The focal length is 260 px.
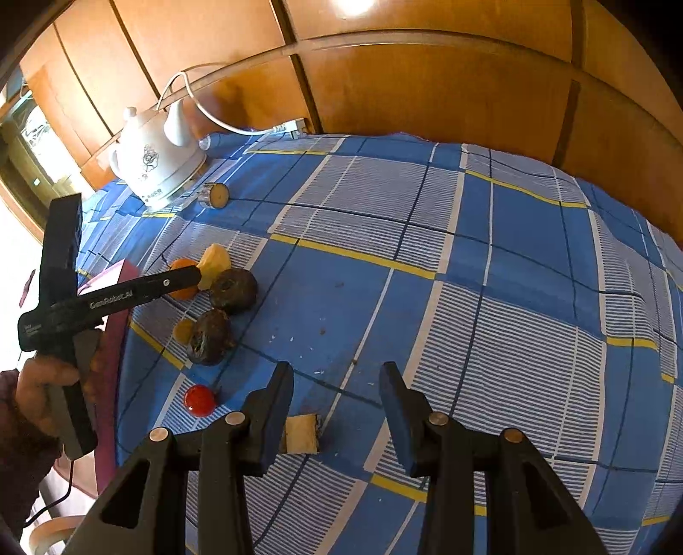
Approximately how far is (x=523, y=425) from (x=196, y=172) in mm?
537

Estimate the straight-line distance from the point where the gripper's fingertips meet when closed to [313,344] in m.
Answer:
0.067

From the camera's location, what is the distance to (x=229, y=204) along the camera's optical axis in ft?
0.993

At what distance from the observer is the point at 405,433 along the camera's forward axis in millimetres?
74

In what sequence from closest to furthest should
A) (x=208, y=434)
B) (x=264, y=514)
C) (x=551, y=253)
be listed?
1. (x=208, y=434)
2. (x=264, y=514)
3. (x=551, y=253)

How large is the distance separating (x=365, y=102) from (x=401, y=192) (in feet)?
0.604

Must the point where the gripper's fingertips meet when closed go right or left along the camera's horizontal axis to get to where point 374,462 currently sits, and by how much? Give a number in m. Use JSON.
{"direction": "right", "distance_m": 0.023}

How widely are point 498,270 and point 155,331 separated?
12.97 inches

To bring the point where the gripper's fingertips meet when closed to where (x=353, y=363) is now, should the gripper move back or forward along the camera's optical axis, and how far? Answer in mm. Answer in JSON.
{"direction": "forward", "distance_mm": 51}

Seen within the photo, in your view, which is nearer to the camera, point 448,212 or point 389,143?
point 448,212

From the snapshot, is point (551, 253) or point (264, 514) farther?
point (551, 253)

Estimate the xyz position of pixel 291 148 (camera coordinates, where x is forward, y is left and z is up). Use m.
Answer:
(0.347, 0.068, 0.226)

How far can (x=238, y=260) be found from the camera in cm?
25.3

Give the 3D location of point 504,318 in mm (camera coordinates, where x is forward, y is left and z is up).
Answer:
(170, -128, -16)

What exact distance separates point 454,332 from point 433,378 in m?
0.037

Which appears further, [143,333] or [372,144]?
[372,144]

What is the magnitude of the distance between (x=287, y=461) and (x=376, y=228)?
0.207 meters

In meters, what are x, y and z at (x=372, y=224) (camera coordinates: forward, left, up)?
(0.239, -0.034, 0.069)

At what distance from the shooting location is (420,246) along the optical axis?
21.5 centimetres

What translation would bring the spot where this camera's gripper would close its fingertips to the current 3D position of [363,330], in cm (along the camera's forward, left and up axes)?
(6.2, -1.9, 1.3)

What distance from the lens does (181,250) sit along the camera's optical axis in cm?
27.7

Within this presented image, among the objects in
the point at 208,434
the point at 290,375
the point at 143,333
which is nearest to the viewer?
the point at 208,434

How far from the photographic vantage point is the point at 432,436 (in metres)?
0.070

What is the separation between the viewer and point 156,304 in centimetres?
23.8

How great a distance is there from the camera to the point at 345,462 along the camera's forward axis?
0.147m

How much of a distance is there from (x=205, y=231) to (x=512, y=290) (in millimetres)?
329

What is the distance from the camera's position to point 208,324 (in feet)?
0.611
